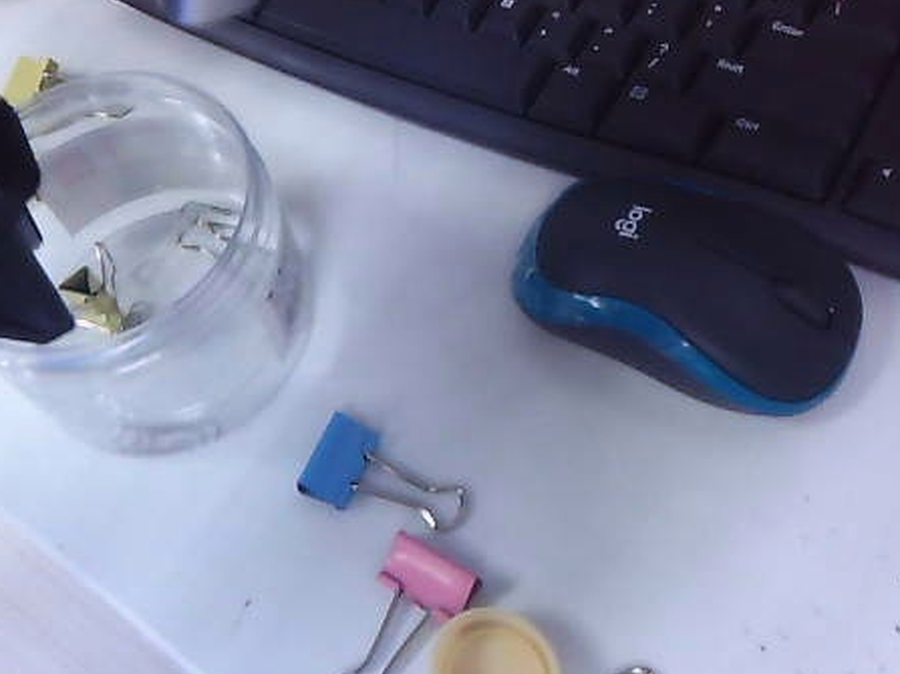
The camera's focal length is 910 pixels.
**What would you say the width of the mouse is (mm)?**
Approximately 54 mm.

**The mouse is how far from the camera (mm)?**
Approximately 249 mm.

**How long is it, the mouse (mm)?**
Approximately 94 mm.

